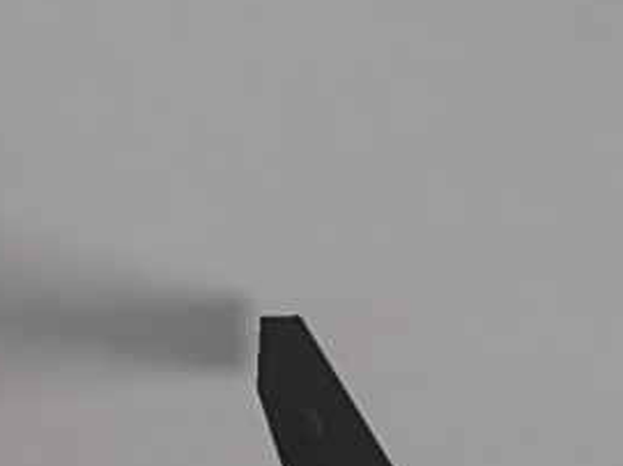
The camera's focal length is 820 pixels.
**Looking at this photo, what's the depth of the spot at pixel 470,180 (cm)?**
Its depth is about 14.1 cm.

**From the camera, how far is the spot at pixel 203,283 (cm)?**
Maybe 13.7 cm.

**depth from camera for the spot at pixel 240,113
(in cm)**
The depth is 13.1 cm.

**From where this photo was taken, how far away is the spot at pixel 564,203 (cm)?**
It's 14.5 cm away.

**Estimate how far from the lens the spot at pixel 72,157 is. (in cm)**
Its depth is about 12.7 cm.

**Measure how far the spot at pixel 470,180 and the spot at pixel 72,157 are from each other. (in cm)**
I'd say 6.5 cm.

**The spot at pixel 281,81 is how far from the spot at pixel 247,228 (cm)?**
Approximately 2.4 cm.

